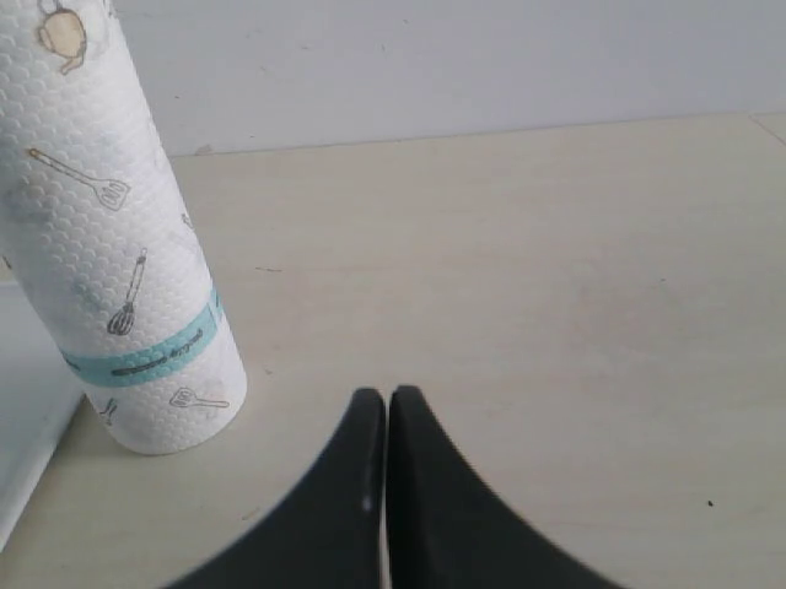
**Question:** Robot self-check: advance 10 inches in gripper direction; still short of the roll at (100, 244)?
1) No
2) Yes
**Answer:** 1

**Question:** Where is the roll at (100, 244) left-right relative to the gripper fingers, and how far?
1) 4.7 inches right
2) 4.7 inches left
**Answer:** 2

